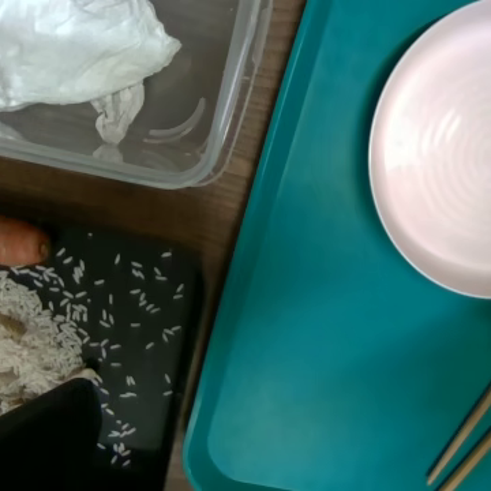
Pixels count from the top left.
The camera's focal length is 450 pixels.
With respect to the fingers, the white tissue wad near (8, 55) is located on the left.
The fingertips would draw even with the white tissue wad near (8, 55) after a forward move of 166 mm.
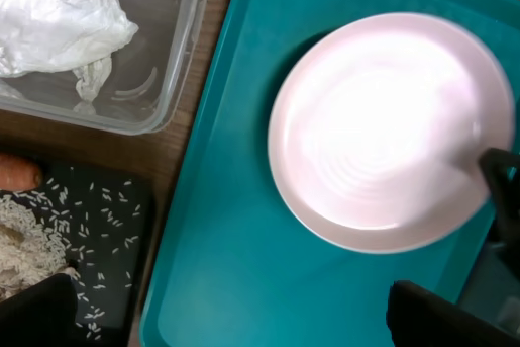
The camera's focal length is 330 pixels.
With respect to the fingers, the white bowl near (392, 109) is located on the right.
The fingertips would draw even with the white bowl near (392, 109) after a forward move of 221 mm.
